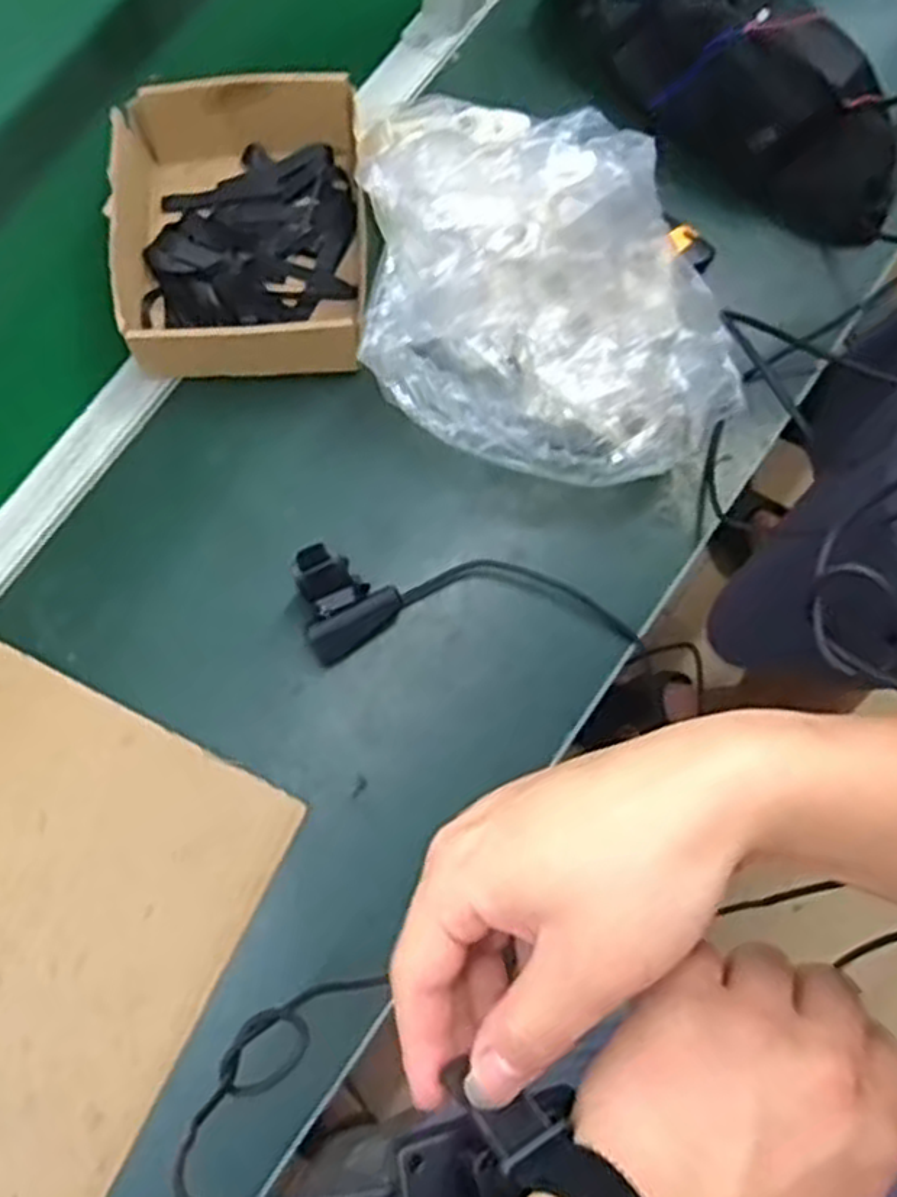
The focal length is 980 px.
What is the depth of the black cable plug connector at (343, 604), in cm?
68.5
